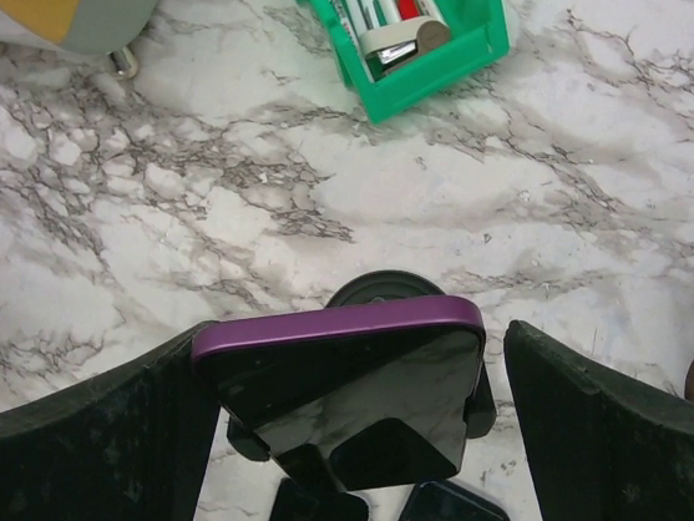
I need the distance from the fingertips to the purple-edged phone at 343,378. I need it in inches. 1.0
